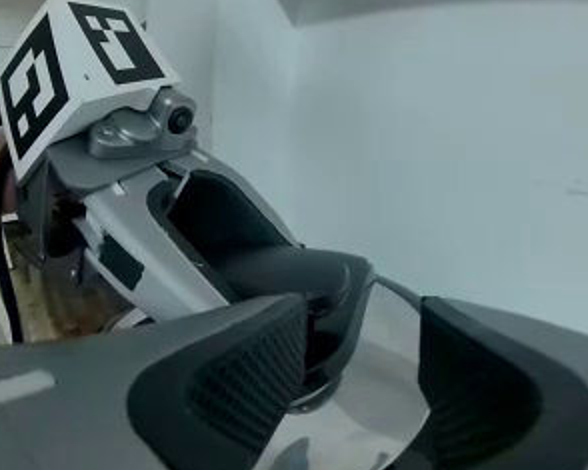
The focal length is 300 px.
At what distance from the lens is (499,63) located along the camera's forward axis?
0.320 metres

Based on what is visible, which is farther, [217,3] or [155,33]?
[155,33]

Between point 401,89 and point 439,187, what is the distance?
18.0 centimetres

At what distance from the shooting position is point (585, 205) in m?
0.303

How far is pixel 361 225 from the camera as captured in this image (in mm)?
584

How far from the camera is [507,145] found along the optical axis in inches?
13.95

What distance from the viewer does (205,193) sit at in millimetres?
191

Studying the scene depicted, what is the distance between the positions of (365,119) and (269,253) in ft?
1.375

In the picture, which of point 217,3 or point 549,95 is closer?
point 549,95

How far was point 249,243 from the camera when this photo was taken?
7.87 inches

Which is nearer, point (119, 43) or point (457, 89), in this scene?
point (119, 43)

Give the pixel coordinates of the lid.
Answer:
(331, 421)

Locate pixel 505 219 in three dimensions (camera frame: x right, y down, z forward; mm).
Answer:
(316, -10, 392)

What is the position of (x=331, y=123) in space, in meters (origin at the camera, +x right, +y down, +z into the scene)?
(0.068, -0.217, 0.562)

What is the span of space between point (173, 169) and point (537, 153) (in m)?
0.444

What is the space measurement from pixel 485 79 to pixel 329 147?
0.323 m

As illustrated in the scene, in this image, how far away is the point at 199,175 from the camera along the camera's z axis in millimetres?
180

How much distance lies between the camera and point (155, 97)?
0.150m
